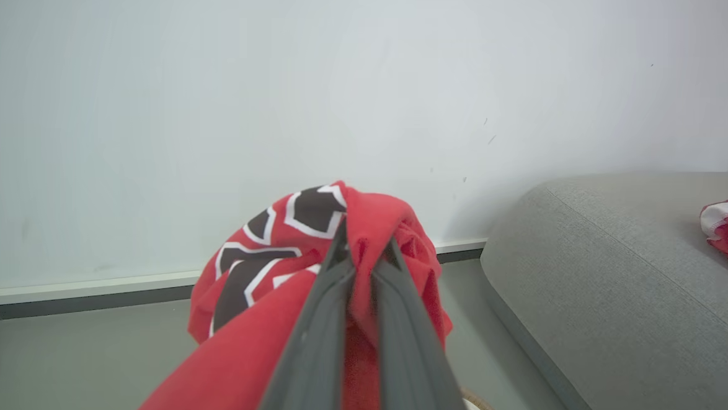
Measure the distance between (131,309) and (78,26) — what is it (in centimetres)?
45.5

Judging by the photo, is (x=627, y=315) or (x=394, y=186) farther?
(x=394, y=186)

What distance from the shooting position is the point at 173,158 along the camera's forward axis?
0.426m

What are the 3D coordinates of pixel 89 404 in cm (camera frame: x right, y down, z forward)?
(-39.7, 28.8, 39.0)

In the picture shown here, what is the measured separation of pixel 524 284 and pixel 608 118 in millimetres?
459

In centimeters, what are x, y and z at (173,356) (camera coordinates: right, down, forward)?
(-31.4, 25.0, 46.9)

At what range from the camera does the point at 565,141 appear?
66.5 centimetres

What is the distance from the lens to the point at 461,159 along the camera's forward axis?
59.9 cm

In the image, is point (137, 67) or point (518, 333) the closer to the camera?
point (137, 67)

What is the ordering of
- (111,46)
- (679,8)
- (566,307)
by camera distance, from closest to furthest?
1. (111,46)
2. (566,307)
3. (679,8)

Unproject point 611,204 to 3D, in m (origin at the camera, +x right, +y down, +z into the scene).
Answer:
(0.387, -0.002, 0.461)

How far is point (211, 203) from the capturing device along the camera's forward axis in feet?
1.579

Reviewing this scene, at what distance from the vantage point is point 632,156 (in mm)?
772

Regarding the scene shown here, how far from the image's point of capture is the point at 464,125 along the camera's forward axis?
21.91 inches

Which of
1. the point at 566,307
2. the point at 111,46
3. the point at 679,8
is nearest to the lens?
the point at 111,46

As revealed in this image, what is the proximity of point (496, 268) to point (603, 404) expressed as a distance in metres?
0.251

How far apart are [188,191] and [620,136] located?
941mm

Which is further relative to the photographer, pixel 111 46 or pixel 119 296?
pixel 119 296

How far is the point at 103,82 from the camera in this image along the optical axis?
1.153 ft

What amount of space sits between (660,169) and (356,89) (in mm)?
961

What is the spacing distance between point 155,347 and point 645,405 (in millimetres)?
718

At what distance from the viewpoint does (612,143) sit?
2.362 ft

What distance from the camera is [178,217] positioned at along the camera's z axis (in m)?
0.477
